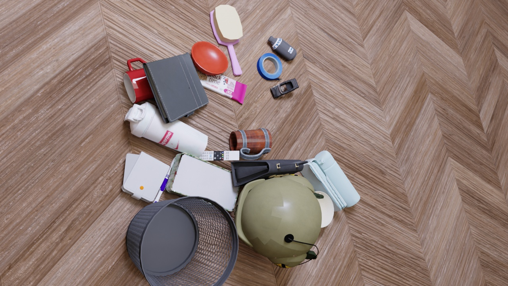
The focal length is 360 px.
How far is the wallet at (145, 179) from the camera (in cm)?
96.1
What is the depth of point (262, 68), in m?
1.233
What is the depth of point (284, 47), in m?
1.242
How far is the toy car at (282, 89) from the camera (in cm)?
122.4
